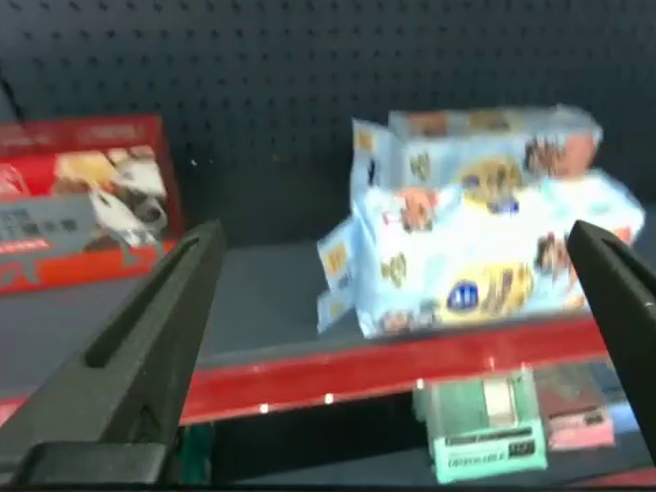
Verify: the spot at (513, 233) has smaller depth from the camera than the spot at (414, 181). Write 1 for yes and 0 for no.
1
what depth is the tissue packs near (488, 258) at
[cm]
30.8
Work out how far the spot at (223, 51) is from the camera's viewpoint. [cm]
49.7
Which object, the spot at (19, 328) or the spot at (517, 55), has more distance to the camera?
spot at (517, 55)
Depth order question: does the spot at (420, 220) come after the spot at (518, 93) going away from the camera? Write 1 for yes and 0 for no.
0
